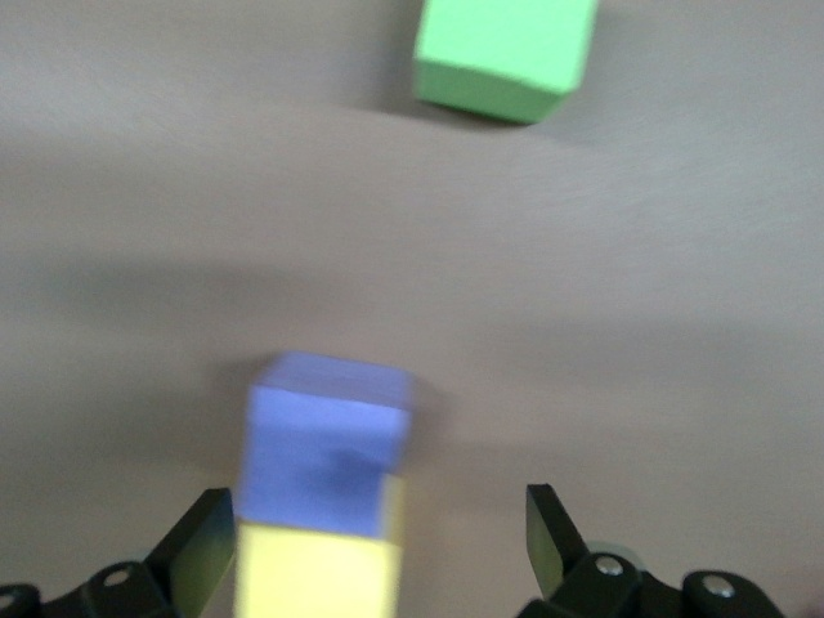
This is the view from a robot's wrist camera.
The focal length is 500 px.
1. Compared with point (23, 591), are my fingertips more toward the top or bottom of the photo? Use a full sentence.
The fingertips are closer to the top edge than point (23, 591).
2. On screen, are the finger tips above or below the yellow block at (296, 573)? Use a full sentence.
In the picture, the finger tips are above the yellow block at (296, 573).
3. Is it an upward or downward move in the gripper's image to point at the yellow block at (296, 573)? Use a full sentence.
Per the wrist feed, pointing the jaws at the yellow block at (296, 573) needs a move down.
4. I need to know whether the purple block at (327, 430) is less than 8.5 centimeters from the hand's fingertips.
Yes.
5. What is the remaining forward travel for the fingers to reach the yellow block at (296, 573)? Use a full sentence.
Only counting the approach direction, the yellow block at (296, 573) is forward of the fingertip plane by 2.8 centimeters.
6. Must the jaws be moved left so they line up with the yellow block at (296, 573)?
Yes.
